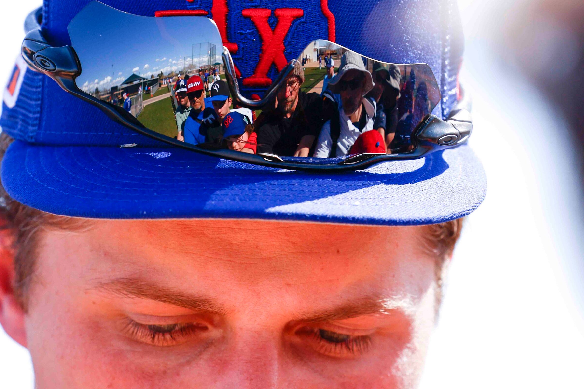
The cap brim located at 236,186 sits thirty-two centimetres from the camera.
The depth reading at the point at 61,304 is thirty-seven centimetres.
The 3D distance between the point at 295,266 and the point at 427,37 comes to ten centimetres.
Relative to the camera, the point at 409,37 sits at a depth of thirty-five centimetres.
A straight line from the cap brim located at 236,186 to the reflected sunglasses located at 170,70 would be five centimetres long.
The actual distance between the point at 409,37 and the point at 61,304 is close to seventeen centimetres.
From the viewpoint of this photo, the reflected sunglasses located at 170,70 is thirty-three centimetres away.
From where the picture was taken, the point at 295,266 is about thirty-four centimetres away.
